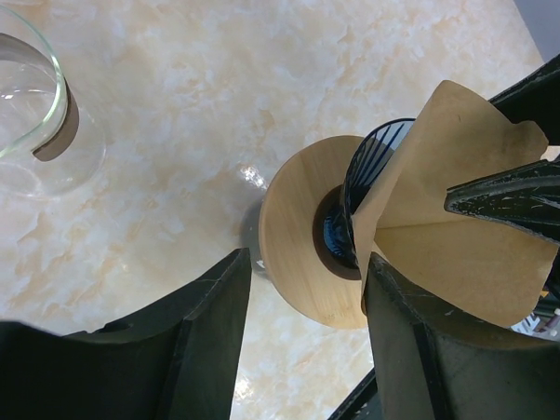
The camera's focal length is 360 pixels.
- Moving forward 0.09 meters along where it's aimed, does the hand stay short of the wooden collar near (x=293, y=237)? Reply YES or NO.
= NO
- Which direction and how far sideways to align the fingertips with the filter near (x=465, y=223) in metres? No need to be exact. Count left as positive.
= -0.08
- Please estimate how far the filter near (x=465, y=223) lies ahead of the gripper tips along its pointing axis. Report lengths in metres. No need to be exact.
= 0.03
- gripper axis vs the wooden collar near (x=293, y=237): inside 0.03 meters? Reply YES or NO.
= NO
